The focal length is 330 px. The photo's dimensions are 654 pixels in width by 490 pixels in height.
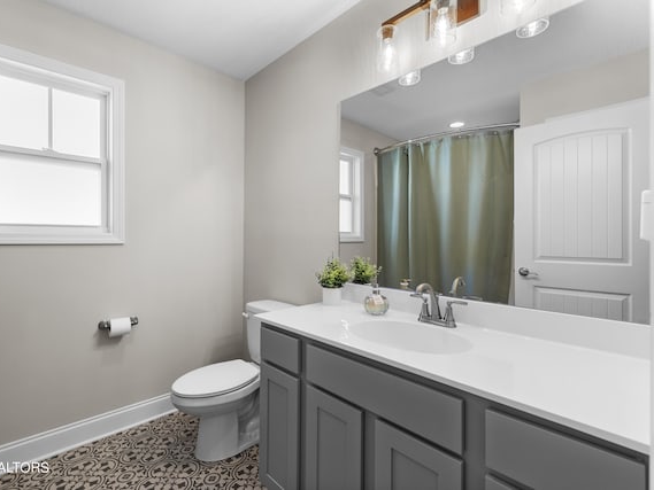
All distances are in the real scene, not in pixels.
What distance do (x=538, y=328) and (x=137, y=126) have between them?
2.45m

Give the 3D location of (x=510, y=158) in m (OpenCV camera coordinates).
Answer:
(0.73, -0.34, 1.34)

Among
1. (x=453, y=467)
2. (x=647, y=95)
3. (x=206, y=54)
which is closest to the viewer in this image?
(x=453, y=467)

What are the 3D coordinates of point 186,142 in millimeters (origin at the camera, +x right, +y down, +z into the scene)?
(-1020, -741, 2336)

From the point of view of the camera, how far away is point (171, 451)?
6.08 feet

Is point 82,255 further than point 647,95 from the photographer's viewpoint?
Yes

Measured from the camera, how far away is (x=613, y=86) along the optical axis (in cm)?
112

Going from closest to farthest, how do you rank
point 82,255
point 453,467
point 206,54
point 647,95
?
point 453,467 < point 647,95 < point 82,255 < point 206,54

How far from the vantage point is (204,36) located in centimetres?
209

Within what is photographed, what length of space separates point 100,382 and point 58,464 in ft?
1.40

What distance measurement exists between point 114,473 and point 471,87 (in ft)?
8.41

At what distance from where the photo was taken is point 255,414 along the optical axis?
2.02 m

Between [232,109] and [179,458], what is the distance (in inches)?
95.6

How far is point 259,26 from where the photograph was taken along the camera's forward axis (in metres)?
2.03

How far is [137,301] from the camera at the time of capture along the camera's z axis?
212cm

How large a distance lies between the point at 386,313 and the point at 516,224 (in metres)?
0.69

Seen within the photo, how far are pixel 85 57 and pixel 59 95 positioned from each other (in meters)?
0.28

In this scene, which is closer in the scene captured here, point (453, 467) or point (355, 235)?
point (453, 467)

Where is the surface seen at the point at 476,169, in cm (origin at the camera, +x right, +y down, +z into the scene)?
(64, -33, 145)

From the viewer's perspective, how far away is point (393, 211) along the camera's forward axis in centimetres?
177

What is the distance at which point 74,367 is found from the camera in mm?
1888

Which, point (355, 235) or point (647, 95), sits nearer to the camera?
point (647, 95)

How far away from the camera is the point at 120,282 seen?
2047mm
